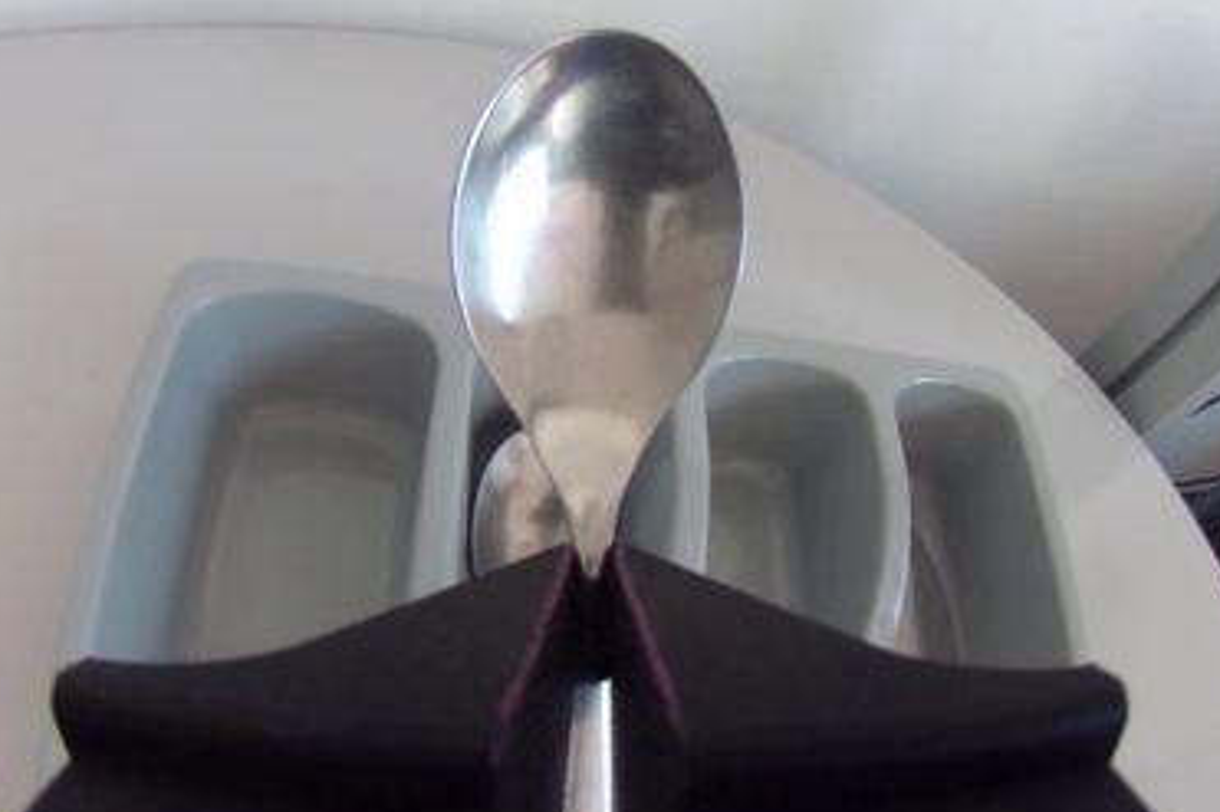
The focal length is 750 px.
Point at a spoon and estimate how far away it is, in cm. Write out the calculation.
Pixel: (600, 182)
Edge pixels: (453, 225), (705, 352)
Size in pixels = √((705 - 453)² + (352 - 225)²) = 282 px
Actual size ≈ 3.6 cm
Distance from the camera = focal length × actual size / size in pixels = 750 × 3.6 / 282 = 9.6 cm
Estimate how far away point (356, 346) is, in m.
0.21
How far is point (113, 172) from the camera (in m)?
0.28
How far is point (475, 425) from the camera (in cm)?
19.7
